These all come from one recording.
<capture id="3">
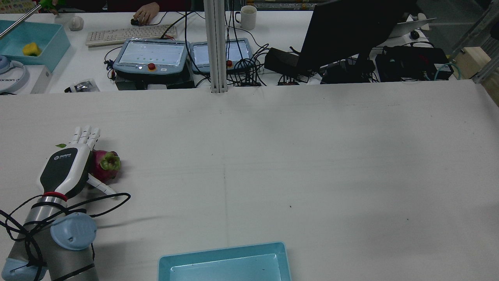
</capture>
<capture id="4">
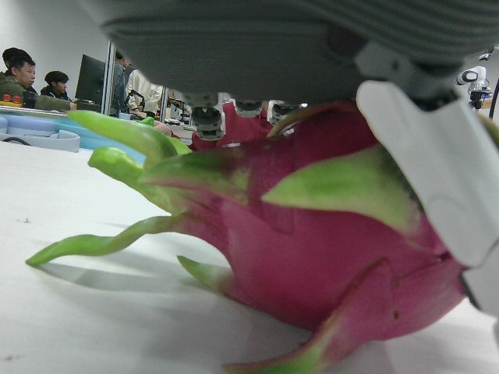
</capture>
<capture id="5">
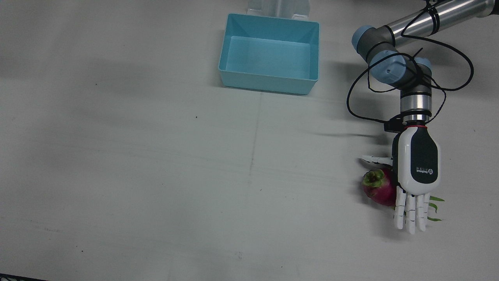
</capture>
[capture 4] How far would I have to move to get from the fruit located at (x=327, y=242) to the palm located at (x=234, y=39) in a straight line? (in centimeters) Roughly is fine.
Just about 7 centimeters.
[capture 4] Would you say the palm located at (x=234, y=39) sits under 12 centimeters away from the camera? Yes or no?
Yes.
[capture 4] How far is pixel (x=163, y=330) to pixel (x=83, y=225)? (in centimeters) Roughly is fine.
Around 14 centimeters, point to point.
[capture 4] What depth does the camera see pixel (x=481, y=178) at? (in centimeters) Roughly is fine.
7 centimeters.
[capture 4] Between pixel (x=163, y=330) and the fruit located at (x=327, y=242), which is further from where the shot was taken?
Looks like pixel (x=163, y=330).
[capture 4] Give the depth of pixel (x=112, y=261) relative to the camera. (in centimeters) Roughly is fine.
I'd estimate 21 centimeters.
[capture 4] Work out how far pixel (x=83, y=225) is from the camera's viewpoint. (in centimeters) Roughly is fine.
Around 26 centimeters.
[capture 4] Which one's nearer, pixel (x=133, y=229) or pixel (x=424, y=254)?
Pixel (x=424, y=254), it seems.
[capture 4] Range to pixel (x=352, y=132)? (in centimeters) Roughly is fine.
Somewhere near 12 centimeters.
